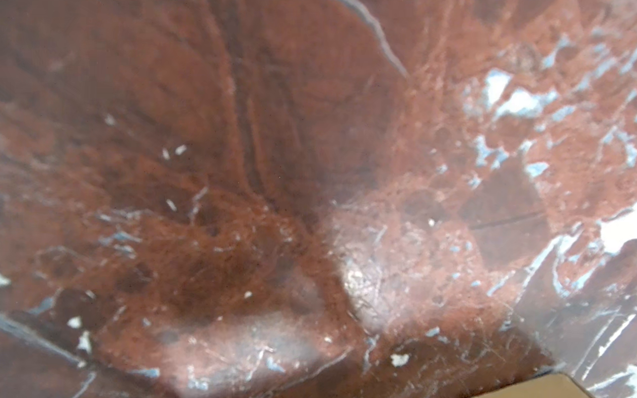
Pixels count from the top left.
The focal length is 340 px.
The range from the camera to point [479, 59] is 7.5 centimetres.
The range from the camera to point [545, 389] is 12.4 centimetres.
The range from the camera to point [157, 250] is 6.8 centimetres.
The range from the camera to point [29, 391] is 6.9 centimetres.
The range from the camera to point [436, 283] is 9.5 centimetres.
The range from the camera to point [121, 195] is 6.2 centimetres.
